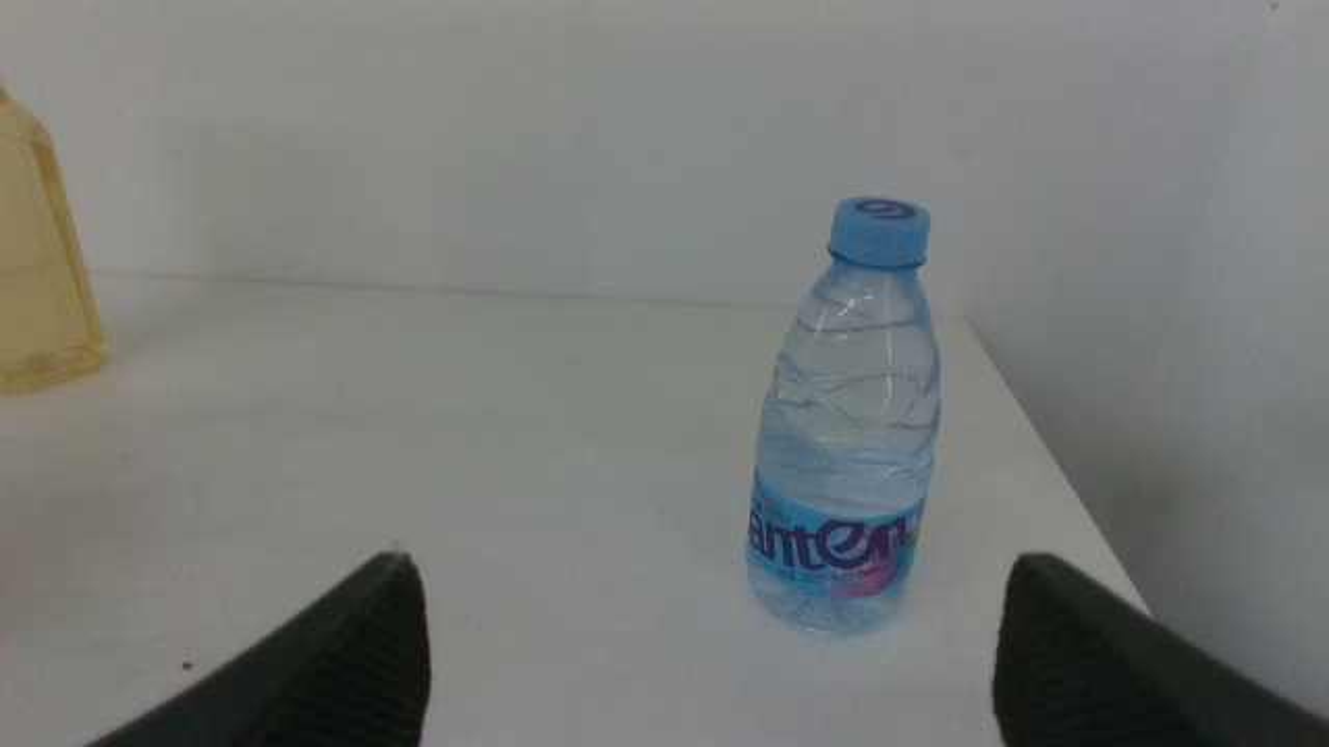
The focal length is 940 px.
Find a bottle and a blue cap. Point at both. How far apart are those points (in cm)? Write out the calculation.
Bottle: pixel (852, 407), depth ≈ 32.7 cm
Blue cap: pixel (879, 229), depth ≈ 30.4 cm
Offset in the image plane ≈ 5.9 cm
Depth offset = 32.7 − 30.4 = 2.3 cm
Straight-line distance = √(offset in the image plane² + depth offset²) = √(5.9² + 2.3²) = 6.3 cm
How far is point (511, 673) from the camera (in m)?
0.347
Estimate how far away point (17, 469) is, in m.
0.428
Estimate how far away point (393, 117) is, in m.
0.605
